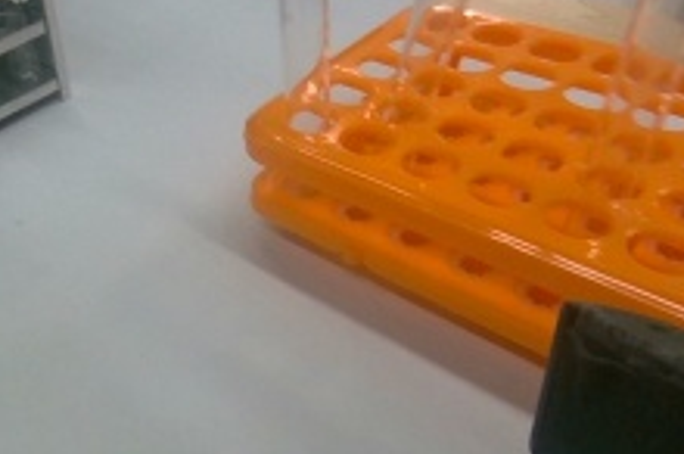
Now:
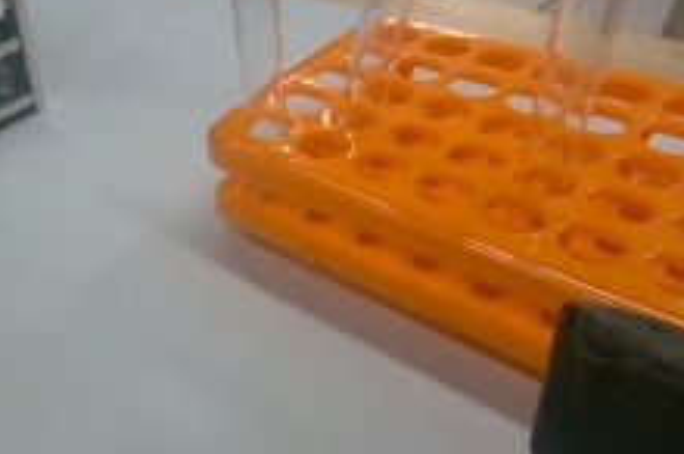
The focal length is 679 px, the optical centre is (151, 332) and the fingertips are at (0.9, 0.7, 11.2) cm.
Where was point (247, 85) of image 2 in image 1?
[288, 74]
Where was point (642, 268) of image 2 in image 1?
out of view
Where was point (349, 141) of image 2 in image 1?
[394, 135]
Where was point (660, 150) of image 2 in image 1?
out of view
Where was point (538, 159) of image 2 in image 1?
[602, 158]
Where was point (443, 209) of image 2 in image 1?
[495, 210]
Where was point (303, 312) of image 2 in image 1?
[340, 314]
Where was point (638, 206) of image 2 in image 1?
out of view
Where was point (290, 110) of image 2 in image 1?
[333, 101]
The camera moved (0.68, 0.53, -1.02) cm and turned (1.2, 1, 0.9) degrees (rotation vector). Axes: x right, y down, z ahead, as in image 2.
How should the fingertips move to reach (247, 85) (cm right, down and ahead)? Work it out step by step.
Same point in image 1: (288, 74)
Lens distortion: small
Corrected for the turn = (288, 74) rotated by (-1.2, -1, -0.9) degrees = (271, 89)
Disparity in x = 271 - 247 = 24 px
Pixels from centre = 271 - 151 = 120 px
Depth = (focal length × move right - pixels from centre × move ahead) / disparity = (679 × 0.68 - 120 × (-1.02)) / 24 = (461.72 - (-122.4)) / 24 = 584.12 / 24 = 24.3 cm
Right of the camera = (x - centre x) × depth / focal length = (247 - 151) × 24.3 / 679 = 3.4 cm
Down from the camera = (y - centre y) × depth / focal length = (85 - 332) × 24.3 / 679 = -8.8 cm
From the fingertips = (right, down, depth) - fingertips = (3.4, -8.8, 24.3) - (0.9, 0.7, 11.2) = (2.5, -9.5, 13.1) cm
Would closing now pinch that exact spot? no
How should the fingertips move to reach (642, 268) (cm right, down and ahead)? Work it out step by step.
Same point in image 1: out of view, so can't triangulate
Estimated depth ≈ 18.1 cm
Right of the camera = (x - centre x) × depth / focal length = (642 - 151) × 18.1 / 679 = 13.1 cm
Down from the camera = (y - centre y) × depth / focal length = (268 - 332) × 18.1 / 679 = -1.7 cm
From the fingertips = (right, down, depth) - fingertips = (13.1, -1.7, 18.1) - (0.9, 0.7, 11.2) = (12.2, -2.4, 6.9) cm
Would closing now pinch that exact spot? no
